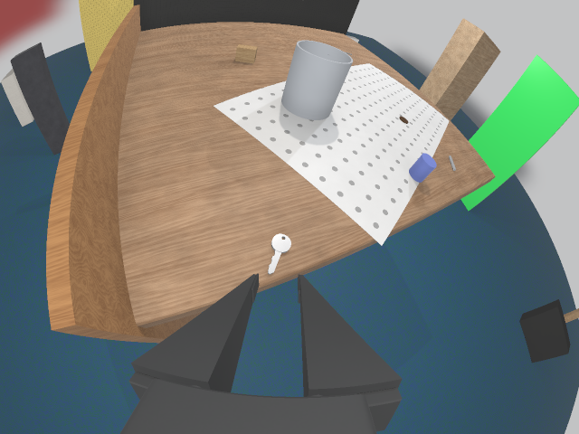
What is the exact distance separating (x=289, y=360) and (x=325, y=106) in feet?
3.183

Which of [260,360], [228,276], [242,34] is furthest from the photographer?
[260,360]

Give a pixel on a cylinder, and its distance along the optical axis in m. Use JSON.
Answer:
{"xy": [422, 167], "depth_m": 0.333}

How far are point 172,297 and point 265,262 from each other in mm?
97

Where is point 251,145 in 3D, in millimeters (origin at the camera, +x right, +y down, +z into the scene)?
(-51, -98, 307)

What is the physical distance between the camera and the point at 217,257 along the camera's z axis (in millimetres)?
220

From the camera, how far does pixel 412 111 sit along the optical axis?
1.686 feet

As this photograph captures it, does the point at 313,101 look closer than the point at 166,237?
No

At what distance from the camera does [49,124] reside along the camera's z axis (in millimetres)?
876

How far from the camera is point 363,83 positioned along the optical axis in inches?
20.42

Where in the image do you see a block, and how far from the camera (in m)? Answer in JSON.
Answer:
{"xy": [246, 53], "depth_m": 0.423}

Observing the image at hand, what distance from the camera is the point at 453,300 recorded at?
4.030ft

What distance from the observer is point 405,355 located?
0.992m

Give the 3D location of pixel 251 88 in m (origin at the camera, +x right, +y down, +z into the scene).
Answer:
(-0.069, -0.237, 0.385)

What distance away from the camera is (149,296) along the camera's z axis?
183 millimetres

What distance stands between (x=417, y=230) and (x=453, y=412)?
1278mm

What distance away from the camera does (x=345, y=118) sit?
397 millimetres

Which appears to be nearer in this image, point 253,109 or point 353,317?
point 253,109

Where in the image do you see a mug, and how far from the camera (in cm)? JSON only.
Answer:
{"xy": [315, 80], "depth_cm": 30.4}

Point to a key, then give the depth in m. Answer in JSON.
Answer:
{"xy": [279, 250], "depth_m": 0.235}

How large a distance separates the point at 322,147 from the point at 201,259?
0.231 m
